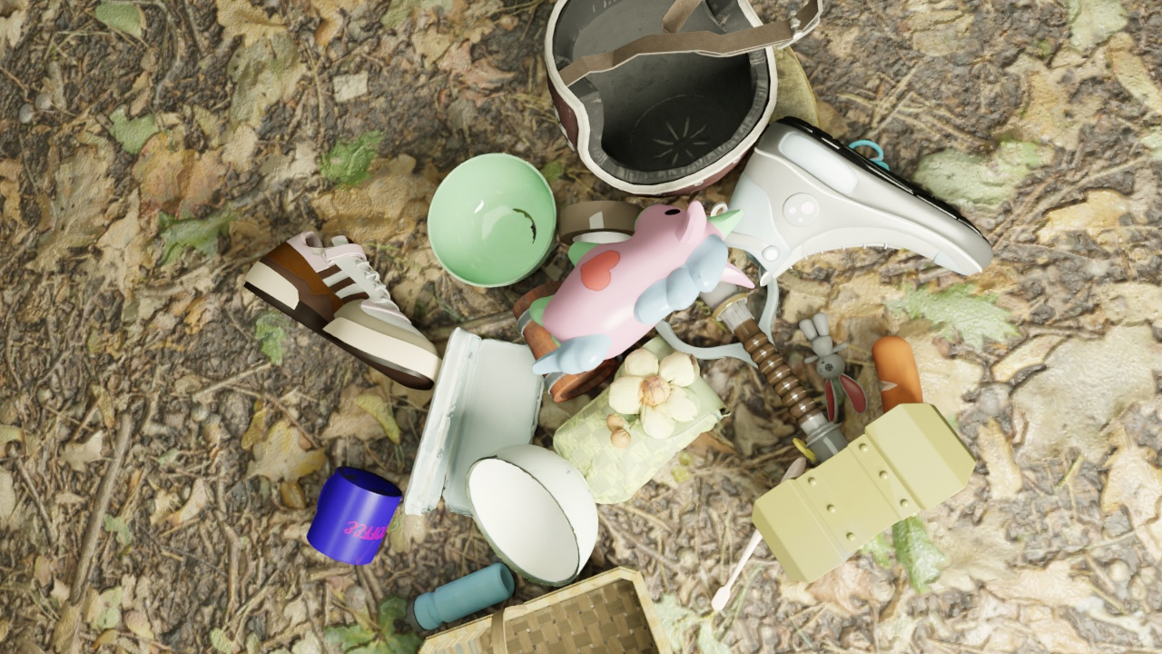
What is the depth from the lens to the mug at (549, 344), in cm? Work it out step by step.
Opposite edges: (524, 294), (592, 389)
Physical size across the view ≈ 12.8 cm
Size in pixels = √((592 − 524)² + (389 − 294)²) = 117 px
Focal length ≈ 830 px
Depth = focal length × physical size / size in pixels = 830 × 12.8 / 117 = 90.8 cm
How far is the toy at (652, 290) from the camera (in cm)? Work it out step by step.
Opposite edges: (533, 317), (742, 211)
Physical size across the view ≈ 22.6 cm
Size in pixels = √((742 − 533)² + (317 − 211)²) = 234 px
Depth = focal length × physical size / size in pixels = 830 × 22.6 / 234 = 80.2 cm
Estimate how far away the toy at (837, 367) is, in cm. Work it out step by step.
Opposite edges: (817, 312), (859, 413)
Physical size across the view ≈ 11.1 cm
Size in pixels = √((859 − 817)² + (413 − 312)²) = 109 px
Depth = focal length × physical size / size in pixels = 830 × 11.1 / 109 = 84.5 cm
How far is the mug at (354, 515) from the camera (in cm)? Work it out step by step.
Opposite edges: (372, 472), (332, 559)
Physical size across the view ≈ 11.0 cm
Size in pixels = √((372 − 332)² + (559 − 472)²) = 96 px
Depth = focal length × physical size / size in pixels = 830 × 11.0 / 96 = 95.1 cm
